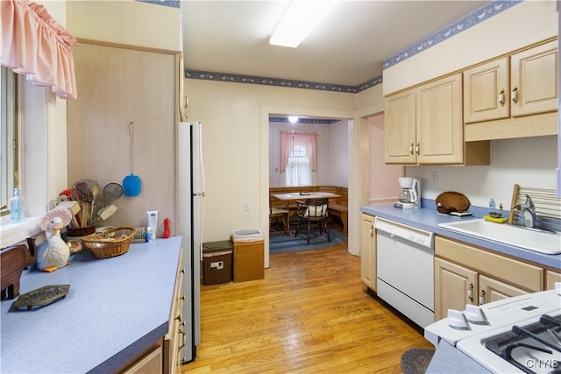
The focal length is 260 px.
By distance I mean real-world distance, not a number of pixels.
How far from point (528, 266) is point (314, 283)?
2.06 m

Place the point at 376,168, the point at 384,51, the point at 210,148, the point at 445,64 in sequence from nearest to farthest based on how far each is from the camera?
the point at 445,64 < the point at 384,51 < the point at 210,148 < the point at 376,168

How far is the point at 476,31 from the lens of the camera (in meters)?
2.00

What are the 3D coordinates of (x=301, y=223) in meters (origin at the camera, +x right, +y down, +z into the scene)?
(0.46, 0.82, 5.91)

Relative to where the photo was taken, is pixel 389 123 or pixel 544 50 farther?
pixel 389 123

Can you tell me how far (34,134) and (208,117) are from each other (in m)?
2.05

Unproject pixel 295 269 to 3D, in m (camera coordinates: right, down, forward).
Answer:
(0.21, 1.10, 3.54)

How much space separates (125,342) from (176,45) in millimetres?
1807

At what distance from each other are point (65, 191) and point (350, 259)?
345 centimetres

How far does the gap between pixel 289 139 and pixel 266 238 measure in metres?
3.49

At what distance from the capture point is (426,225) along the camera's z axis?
204cm

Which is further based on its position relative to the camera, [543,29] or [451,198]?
[451,198]

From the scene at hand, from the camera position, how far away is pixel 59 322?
2.65ft

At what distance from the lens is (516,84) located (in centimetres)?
174

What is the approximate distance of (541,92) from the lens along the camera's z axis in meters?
1.62

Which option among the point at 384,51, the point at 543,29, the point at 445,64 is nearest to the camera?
the point at 543,29

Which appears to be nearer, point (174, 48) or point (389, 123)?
point (174, 48)

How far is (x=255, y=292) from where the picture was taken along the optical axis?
291cm

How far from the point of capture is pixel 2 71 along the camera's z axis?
1288mm

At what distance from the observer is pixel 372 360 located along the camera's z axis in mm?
1853

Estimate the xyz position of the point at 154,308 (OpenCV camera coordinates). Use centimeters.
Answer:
(-43, 42, 90)

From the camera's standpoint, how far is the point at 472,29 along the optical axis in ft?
6.68

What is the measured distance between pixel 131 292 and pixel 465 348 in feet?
3.52
